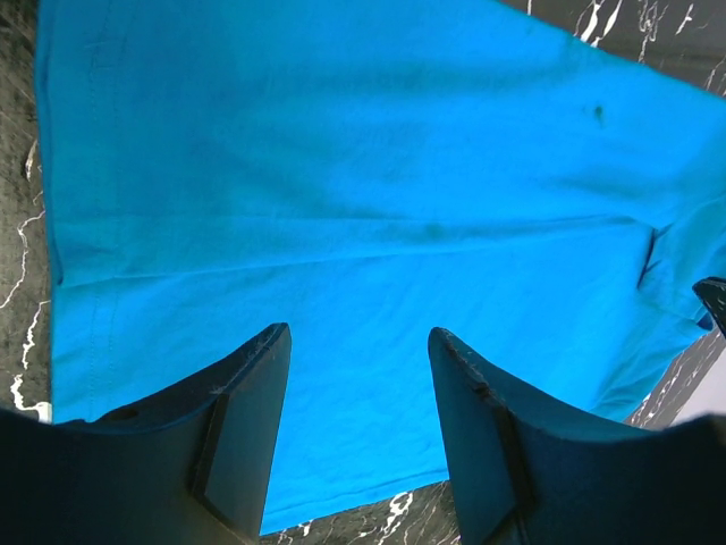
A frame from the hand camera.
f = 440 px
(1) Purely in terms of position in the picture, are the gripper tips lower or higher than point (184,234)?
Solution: lower
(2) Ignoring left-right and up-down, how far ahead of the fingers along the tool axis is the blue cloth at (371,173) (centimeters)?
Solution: 8.5 centimeters
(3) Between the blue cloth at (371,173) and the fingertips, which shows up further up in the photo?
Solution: the blue cloth at (371,173)
